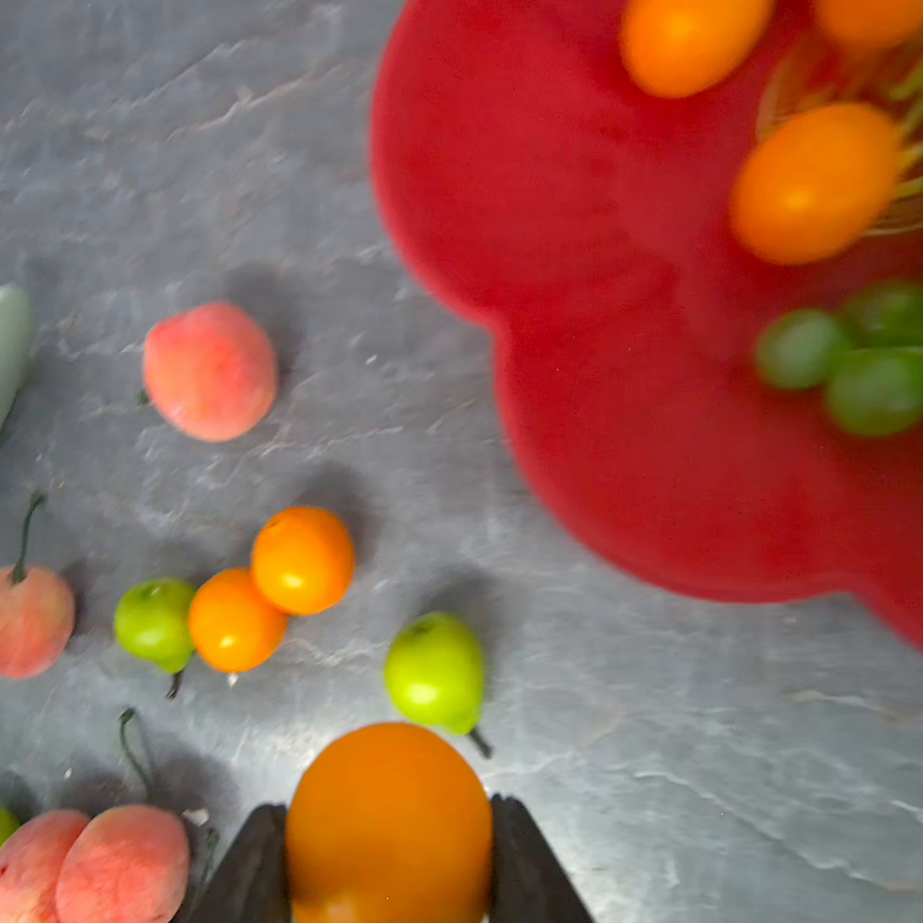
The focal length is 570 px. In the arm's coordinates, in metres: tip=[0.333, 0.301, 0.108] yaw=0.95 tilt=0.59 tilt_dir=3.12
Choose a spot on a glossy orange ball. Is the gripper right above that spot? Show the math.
Glossy orange ball: at (390, 853)
Where the gripper would land: (378, 831)
Gap right in the picture ≈ 0.008 m
Gap up in the picture ≈ 0.007 m, after correcting for the viewing angle (in raw pixels, the point is below the landing spot)
Picture right, in the arm's axes = (cos(yaw), sin(yaw)) = (cos(0.95), sin(0.95)) = (0.582, 0.813)
Picture up, in the arm's axes = (-sin(yaw), cos(yaw)) = (-0.813, 0.582)
Move = gap right * picture right + gap up * picture up = 0.008 * (0.582, 0.813) + 0.007 * (-0.813, 0.582) = (-0.001, 0.011) m
New position = tip + move = (0.333, 0.301) + (-0.001, 0.011) = (0.332, 0.312) m
Distance to move = sqrt((-0.001)^2 + 0.011^2) = 0.011 m
Lined up (within 0.02 m)? 0.011 < 0.02, so yes
